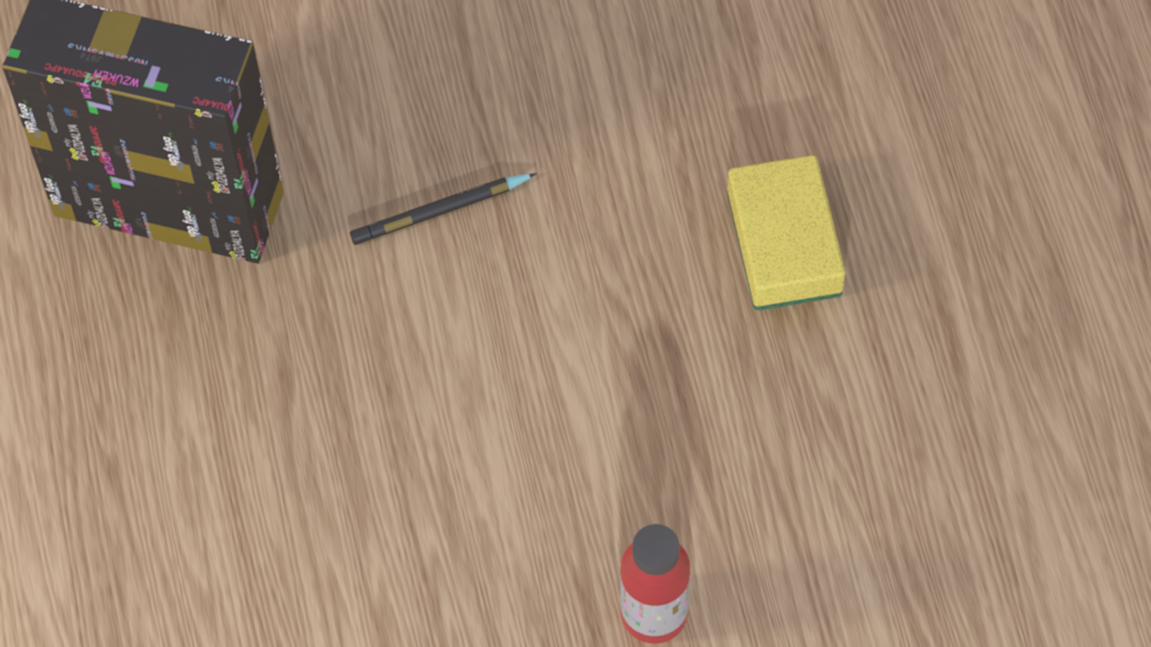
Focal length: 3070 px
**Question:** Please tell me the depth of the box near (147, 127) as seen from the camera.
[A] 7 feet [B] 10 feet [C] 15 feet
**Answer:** A

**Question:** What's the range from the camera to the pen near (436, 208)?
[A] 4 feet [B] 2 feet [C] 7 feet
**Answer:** C

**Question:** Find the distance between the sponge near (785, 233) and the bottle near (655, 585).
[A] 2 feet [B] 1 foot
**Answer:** B

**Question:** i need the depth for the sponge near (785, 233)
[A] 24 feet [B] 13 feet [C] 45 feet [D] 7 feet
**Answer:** D

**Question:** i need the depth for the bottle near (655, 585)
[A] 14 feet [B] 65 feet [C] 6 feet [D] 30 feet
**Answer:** C

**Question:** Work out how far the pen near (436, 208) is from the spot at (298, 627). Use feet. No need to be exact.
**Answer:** 1 foot

